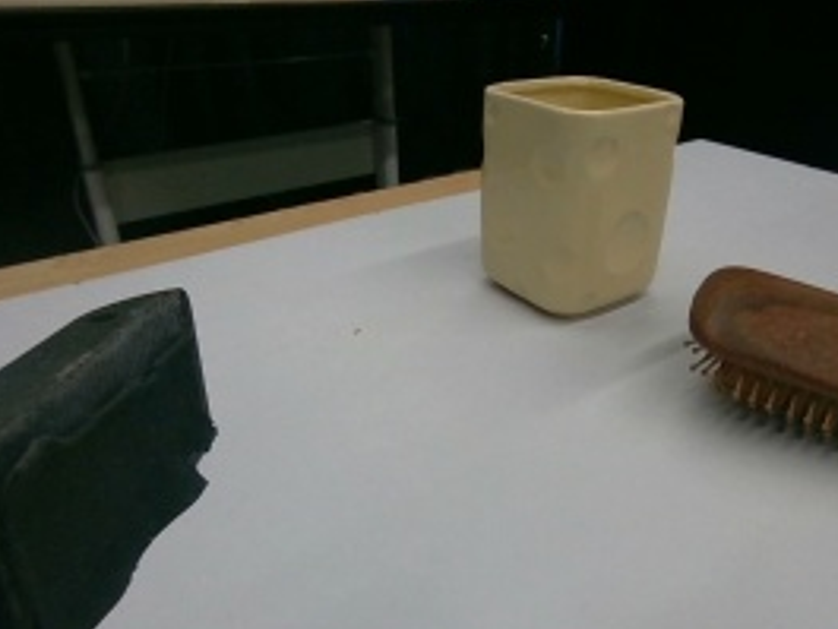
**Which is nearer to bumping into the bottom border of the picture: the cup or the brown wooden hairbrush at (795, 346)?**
The brown wooden hairbrush.

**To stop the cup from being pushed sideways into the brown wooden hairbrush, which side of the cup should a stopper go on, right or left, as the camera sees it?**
Right.

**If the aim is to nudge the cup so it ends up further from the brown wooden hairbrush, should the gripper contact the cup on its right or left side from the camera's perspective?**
Right.

